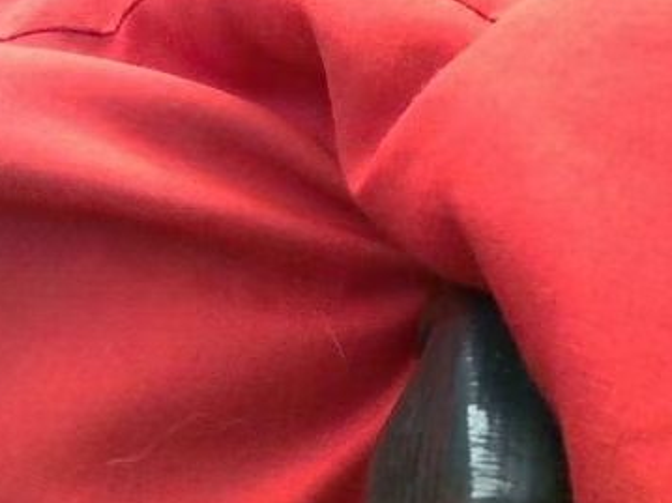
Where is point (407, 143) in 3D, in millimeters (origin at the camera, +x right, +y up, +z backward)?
(7, 10, -72)

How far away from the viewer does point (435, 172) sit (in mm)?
67

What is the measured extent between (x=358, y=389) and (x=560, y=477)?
36 mm

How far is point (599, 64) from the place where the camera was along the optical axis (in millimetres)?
62

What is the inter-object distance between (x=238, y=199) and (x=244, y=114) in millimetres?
11

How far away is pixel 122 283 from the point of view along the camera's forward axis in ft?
0.310

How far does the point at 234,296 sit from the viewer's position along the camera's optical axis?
3.62 inches

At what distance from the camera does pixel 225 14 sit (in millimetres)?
99

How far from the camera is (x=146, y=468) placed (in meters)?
0.086

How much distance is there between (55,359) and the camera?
0.088 m

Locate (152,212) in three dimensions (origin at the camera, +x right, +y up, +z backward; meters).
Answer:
(-0.022, 0.005, -0.096)

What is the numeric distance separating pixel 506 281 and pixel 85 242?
0.059 meters

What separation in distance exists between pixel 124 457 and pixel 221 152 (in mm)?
39

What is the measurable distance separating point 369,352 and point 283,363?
0.010 metres

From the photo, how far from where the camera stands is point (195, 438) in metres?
0.087

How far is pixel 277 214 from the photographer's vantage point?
0.093 meters

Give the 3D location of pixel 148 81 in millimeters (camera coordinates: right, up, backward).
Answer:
(-23, 21, -100)
